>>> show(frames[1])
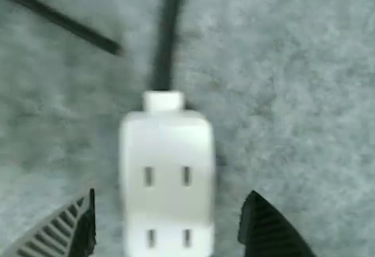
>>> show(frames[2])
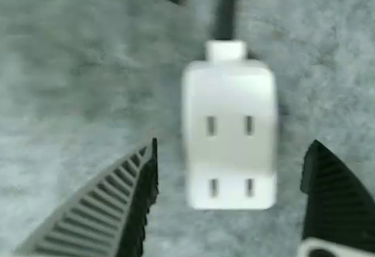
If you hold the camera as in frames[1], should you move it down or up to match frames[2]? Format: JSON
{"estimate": "down"}

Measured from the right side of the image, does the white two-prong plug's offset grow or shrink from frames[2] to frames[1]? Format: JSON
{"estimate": "grow"}

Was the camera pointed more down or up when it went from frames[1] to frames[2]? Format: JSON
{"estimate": "down"}

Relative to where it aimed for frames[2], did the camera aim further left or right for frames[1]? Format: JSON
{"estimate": "right"}

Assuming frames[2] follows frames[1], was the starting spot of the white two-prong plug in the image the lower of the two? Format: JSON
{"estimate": "yes"}

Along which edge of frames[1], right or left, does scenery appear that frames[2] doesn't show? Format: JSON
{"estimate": "right"}

